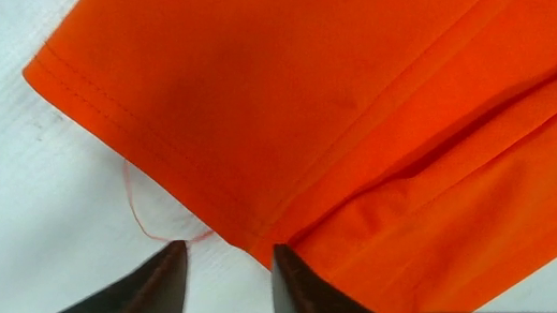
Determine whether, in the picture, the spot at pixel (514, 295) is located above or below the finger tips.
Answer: Below
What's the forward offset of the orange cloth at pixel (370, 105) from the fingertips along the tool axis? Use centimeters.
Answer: 6.4 cm
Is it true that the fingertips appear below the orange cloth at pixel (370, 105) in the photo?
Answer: Yes
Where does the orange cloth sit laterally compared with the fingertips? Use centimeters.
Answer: Right 5.9 cm
